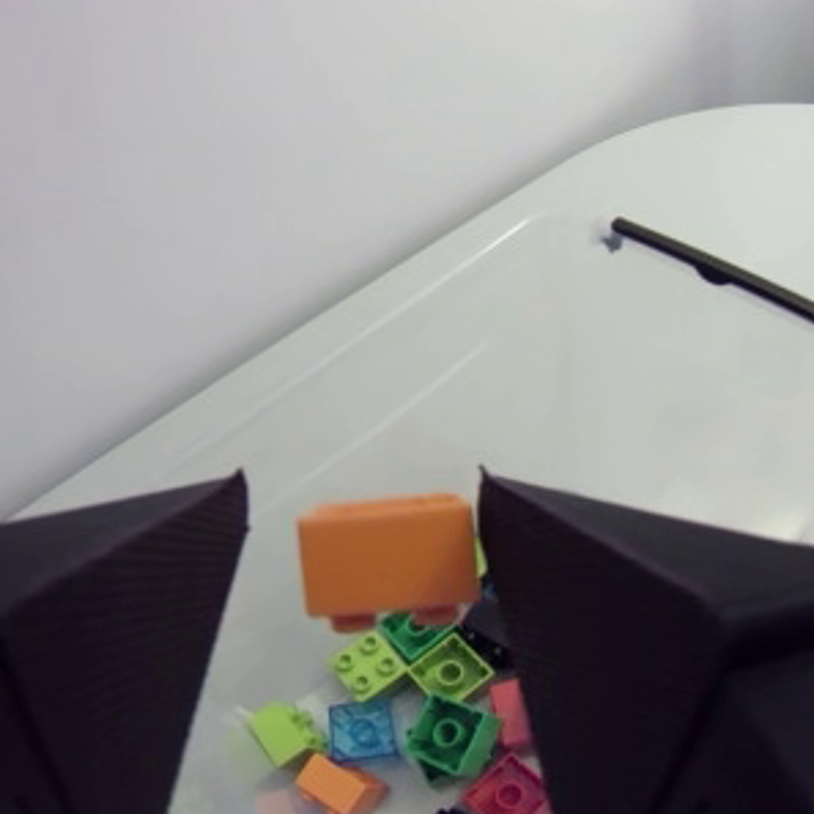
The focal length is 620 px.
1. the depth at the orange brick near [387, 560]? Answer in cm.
9.9cm
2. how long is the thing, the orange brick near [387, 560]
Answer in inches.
1.2in
